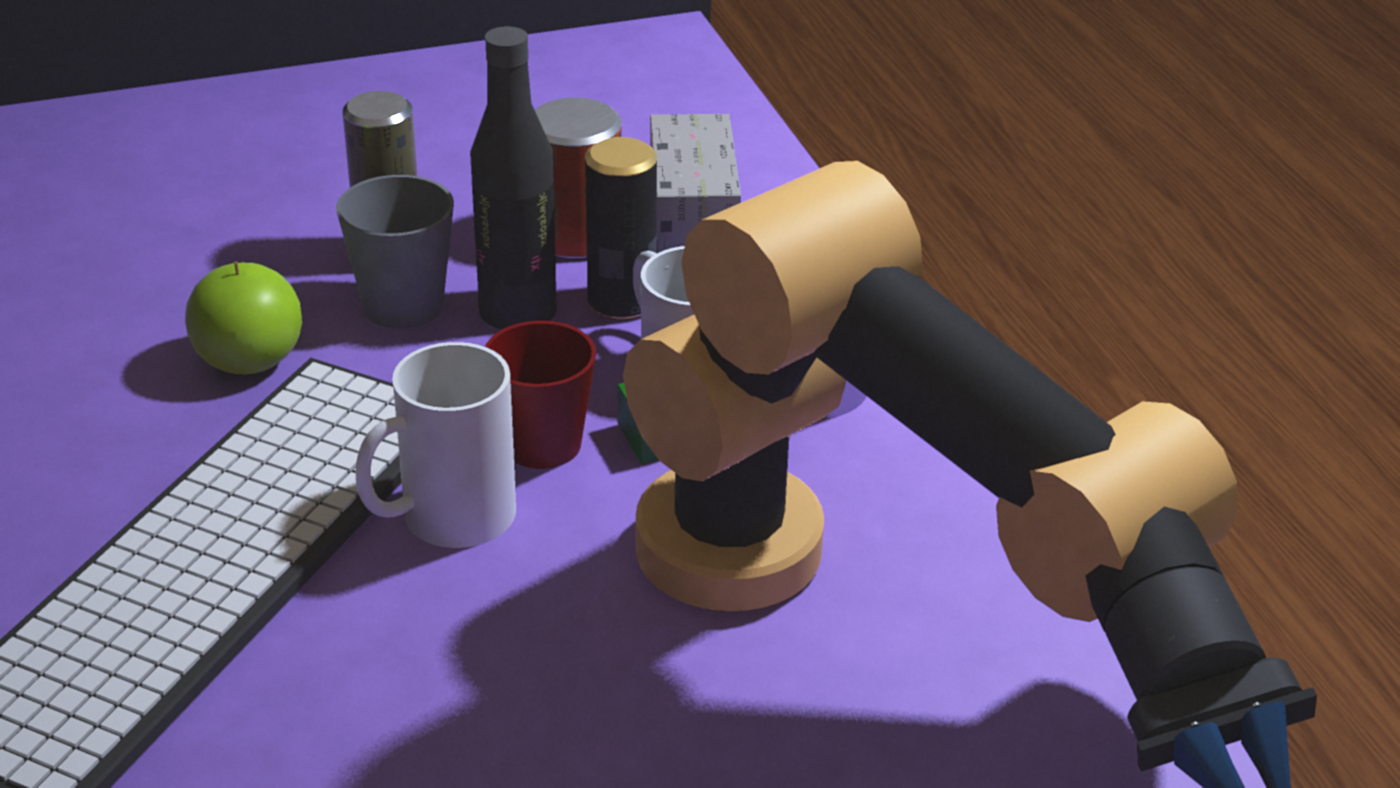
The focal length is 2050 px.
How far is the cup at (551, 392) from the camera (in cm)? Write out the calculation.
Actual size ≈ 10.0 cm
Endpoints: (534, 321), (569, 461)
Size in the image = √((569 − 534)² + (461 − 321)²) = 144 px
Distance from the camera = focal length × actual size ÷ size in the image = 2050 × 10.0 ÷ 144 = 142.4 cm
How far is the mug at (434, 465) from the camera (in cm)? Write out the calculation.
Actual size ≈ 13.1 cm
Endpoints: (428, 346), (438, 545)
Size in the image = √((438 − 428)² + (545 − 346)²) = 199 px
Distance from the camera = focal length × actual size ÷ size in the image = 2050 × 13.1 ÷ 199 = 134.9 cm
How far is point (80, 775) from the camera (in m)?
1.164
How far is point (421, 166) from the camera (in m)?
1.750
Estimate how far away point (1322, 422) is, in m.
2.575
